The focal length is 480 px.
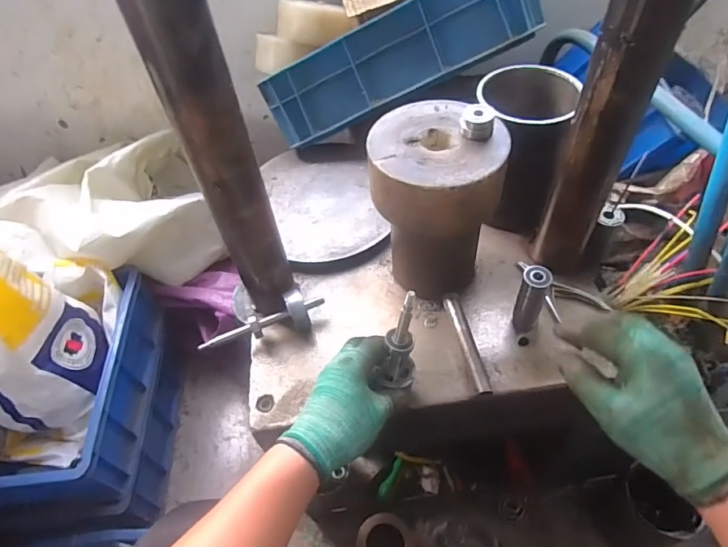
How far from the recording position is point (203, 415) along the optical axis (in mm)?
1032

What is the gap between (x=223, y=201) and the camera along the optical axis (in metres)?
0.481

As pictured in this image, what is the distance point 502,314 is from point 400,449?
1.432 ft

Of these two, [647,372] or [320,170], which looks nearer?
[647,372]

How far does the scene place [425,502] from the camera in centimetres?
86.9

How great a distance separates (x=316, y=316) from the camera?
63.7 centimetres

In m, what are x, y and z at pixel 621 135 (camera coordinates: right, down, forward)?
(0.263, -0.141, 0.487)

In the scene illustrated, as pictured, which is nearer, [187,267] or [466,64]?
[466,64]

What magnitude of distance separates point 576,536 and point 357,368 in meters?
0.639

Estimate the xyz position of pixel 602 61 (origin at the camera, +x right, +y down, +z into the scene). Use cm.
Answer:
(22.0, -19.5, 43.8)

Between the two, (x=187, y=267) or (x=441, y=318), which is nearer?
(x=441, y=318)

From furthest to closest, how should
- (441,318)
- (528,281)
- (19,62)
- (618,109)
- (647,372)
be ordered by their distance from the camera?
(19,62), (441,318), (528,281), (618,109), (647,372)

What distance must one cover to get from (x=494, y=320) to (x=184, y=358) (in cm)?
76.0

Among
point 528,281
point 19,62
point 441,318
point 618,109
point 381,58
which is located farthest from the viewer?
point 19,62

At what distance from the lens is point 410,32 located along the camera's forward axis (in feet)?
2.285

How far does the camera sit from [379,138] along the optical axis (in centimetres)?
50.7

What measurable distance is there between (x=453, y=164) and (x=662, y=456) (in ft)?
0.992

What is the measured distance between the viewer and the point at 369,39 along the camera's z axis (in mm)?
703

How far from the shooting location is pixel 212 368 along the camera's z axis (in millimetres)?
1114

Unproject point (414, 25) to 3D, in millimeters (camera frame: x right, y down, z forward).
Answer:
(74, -360, 692)

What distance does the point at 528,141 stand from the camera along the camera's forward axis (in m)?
0.645

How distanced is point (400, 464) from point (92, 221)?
709 millimetres

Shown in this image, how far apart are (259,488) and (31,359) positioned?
540 mm
